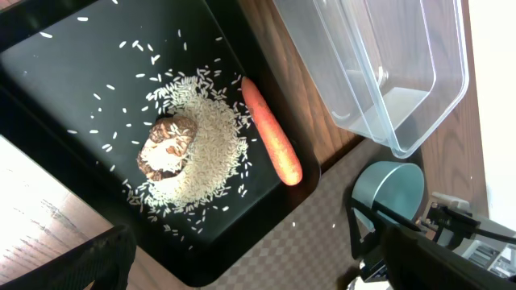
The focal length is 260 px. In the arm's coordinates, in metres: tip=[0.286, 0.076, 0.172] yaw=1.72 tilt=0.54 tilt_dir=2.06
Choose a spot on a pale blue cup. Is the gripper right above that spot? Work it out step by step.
Pale blue cup: at (401, 194)
Where the gripper would land: (169, 138)
Error right in the image ≈ 0.359 m
Error up in the image ≈ -0.137 m
Image right, in the arm's axes = (cos(yaw), sin(yaw)) = (cos(1.72), sin(1.72)) = (-0.149, 0.989)
Image up, in the arm's axes = (-sin(yaw), cos(yaw)) = (-0.989, -0.149)
Move = error right × image right + error up × image up = 0.359 × (-0.149, 0.989) + (-0.137) × (-0.989, -0.149) = (0.082, 0.375) m
Target = tip + move = (0.286, 0.076) + (0.082, 0.375) = (0.368, 0.451) m
Length of the move = √(0.082² + 0.375²) = 0.384 m
Lined up (within 0.02 m)? 0.384 ≥ 0.02, so no
